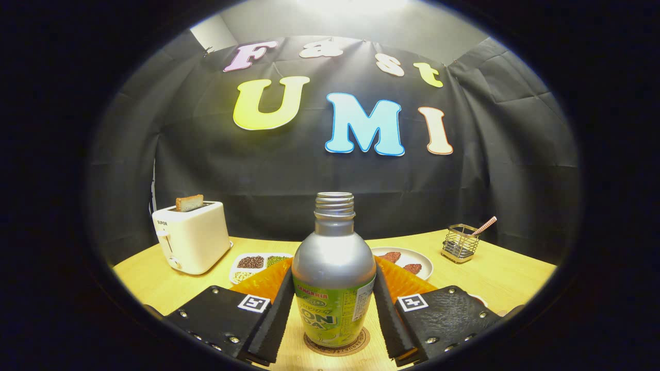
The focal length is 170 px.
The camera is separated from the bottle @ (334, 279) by four inches.
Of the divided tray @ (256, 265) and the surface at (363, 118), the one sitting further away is the surface at (363, 118).
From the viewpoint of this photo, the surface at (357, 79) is twenty-three inches away.
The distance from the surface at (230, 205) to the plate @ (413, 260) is twenty-four inches.
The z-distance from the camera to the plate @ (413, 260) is fourteen inches.
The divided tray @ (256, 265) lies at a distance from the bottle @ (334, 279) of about twelve inches.
